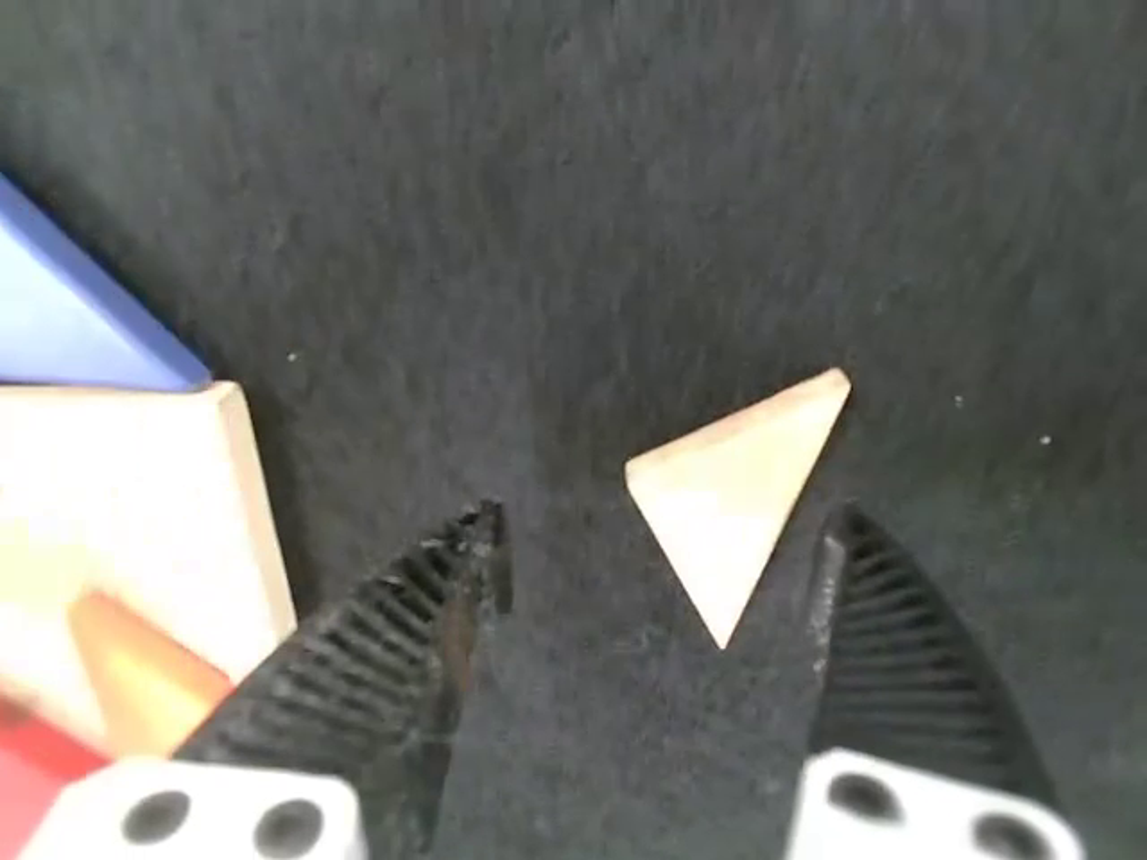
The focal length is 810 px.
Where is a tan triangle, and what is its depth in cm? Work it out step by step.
Pixel: (714, 493)
Opposite edges: (657, 448), (789, 513)
Size in pixels = √((789 − 657)² + (513 − 448)²) = 147 px
Physical size ≈ 2.2 cm
Distance = focal length × physical size / size in pixels = 810 × 2.2 / 147 = 12.1 cm
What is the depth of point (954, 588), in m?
0.13
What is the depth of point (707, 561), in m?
0.12
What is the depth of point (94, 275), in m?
0.12
